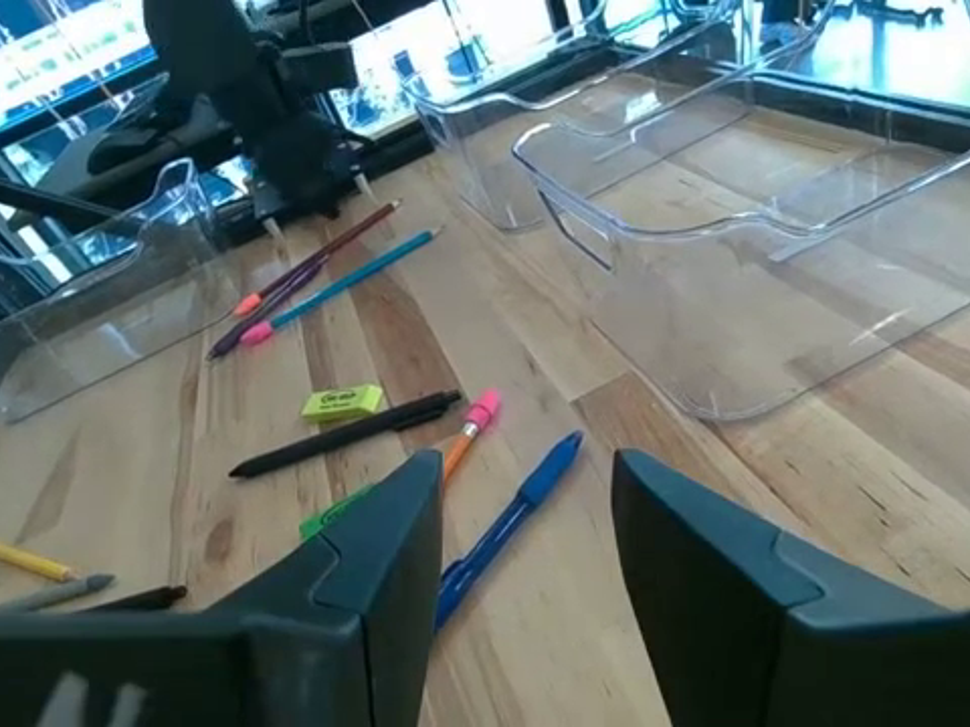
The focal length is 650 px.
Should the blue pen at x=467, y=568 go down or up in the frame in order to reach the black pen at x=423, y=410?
up
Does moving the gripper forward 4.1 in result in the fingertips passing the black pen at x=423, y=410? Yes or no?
no
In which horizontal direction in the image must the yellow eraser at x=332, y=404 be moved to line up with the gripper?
right
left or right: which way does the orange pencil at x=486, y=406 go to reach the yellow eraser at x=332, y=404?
left
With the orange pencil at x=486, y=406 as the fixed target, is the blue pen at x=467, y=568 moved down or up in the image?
up
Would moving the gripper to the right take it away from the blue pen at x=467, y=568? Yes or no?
yes
